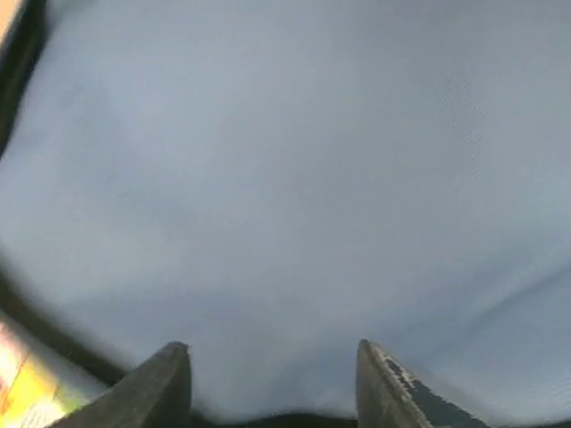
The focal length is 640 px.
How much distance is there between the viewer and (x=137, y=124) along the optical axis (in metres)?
0.259

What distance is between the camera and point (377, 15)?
0.778 ft

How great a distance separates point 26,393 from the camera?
10.39 inches

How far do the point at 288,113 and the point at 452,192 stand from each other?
0.068 meters

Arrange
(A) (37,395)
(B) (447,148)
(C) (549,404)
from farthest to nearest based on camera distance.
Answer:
(A) (37,395), (B) (447,148), (C) (549,404)

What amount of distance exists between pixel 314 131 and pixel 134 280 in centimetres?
8.7

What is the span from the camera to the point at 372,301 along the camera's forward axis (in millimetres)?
212

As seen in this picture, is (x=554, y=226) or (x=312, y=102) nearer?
(x=554, y=226)

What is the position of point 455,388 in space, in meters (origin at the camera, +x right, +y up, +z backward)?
(0.054, -0.055, -0.196)

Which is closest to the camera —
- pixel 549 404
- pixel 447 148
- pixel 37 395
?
pixel 549 404

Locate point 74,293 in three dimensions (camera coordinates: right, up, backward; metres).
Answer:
(-0.081, -0.031, -0.240)

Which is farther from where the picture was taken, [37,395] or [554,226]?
[37,395]

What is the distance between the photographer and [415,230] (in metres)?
0.213

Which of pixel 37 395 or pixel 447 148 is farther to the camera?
pixel 37 395

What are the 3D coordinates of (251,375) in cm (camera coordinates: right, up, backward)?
(-1.2, -5.6, -21.3)

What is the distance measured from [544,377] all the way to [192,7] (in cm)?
19.4

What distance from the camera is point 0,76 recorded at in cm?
28.3

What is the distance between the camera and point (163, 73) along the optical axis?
0.263 meters

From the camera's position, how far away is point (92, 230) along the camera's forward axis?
0.249 metres

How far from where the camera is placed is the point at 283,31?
24.9 cm

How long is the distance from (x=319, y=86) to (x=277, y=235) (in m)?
0.057

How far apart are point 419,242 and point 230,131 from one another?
84 mm

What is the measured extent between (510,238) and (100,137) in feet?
0.541
